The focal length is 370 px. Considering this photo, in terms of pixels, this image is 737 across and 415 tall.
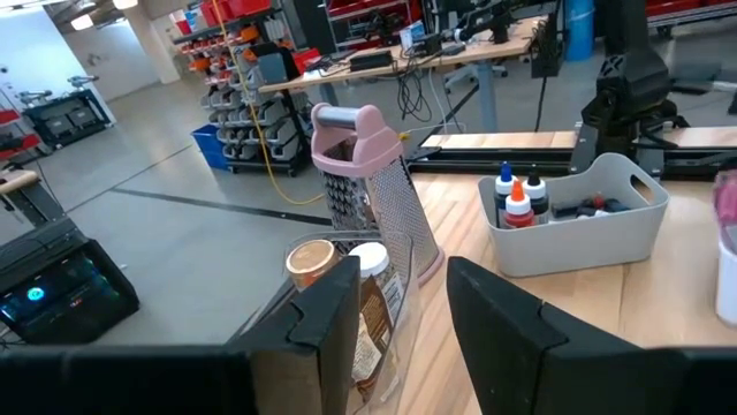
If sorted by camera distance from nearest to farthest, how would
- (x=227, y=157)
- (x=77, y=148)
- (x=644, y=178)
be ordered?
1. (x=644, y=178)
2. (x=227, y=157)
3. (x=77, y=148)

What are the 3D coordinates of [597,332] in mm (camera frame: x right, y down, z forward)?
(38, 20, 62)

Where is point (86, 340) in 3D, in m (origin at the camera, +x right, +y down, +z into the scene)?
(-1.483, 0.675, 1.921)

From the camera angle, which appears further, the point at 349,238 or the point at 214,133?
the point at 214,133

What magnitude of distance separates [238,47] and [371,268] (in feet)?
9.218

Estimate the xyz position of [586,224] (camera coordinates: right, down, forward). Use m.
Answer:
(0.238, 0.015, 0.411)

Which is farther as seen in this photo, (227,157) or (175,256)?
(227,157)

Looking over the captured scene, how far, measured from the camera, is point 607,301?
1.331 ft

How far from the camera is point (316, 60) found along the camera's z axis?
264.7 cm

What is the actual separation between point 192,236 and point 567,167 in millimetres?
2678

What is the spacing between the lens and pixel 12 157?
483.0 cm

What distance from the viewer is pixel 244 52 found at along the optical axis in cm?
268.7

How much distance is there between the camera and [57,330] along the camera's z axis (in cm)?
180.8

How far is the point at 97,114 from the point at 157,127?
95.4 cm

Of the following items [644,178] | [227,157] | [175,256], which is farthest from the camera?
[227,157]

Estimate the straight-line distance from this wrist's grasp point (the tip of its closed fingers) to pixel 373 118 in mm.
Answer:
325

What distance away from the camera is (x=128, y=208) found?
140.07 inches

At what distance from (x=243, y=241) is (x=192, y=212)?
35.36 inches

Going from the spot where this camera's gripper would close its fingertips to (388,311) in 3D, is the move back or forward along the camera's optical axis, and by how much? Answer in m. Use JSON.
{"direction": "forward", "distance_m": 0.267}

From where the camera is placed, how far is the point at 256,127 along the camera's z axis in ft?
10.131

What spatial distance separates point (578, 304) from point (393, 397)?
22.8 centimetres

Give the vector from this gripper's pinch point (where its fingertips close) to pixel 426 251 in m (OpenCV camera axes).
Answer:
(0.065, 0.037, 0.398)

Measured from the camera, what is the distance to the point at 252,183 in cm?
329.6

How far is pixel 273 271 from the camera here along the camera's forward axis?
210.7cm

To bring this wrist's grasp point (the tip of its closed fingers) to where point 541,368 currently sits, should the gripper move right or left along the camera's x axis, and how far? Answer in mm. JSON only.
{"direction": "right", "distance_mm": 17}

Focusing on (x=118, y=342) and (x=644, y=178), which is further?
(x=118, y=342)

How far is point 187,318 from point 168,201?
1.881 metres
